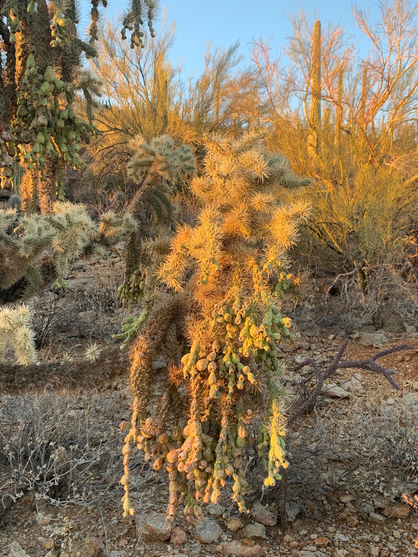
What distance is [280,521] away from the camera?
2.31 metres

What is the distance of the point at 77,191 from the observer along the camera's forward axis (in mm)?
7863

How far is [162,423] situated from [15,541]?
1505 mm

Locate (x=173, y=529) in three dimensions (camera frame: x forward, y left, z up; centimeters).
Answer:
(221, 19, -132)

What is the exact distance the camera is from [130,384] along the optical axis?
1.28 m

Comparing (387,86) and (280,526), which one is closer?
(280,526)

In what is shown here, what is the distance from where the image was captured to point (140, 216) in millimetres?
2174

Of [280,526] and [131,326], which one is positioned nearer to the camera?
[131,326]

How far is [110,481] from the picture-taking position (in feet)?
8.47

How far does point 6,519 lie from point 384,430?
92.5 inches

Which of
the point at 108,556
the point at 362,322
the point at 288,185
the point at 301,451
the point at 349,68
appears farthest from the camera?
the point at 349,68

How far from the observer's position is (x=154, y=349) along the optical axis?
1249mm

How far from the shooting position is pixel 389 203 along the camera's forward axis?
5422mm

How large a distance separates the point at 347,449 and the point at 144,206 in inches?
83.2

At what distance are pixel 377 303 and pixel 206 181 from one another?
14.2ft

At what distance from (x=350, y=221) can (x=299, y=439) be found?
3.47m

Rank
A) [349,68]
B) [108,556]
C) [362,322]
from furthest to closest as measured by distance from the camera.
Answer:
[349,68] → [362,322] → [108,556]

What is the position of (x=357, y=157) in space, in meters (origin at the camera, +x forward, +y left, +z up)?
(5.95, -2.10, 1.71)

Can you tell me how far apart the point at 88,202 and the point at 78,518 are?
6775 millimetres

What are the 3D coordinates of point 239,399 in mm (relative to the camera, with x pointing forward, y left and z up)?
(1210, -87, -348)

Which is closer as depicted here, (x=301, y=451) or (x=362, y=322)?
(x=301, y=451)

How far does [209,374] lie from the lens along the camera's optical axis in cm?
116

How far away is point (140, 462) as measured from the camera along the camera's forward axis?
2641 millimetres
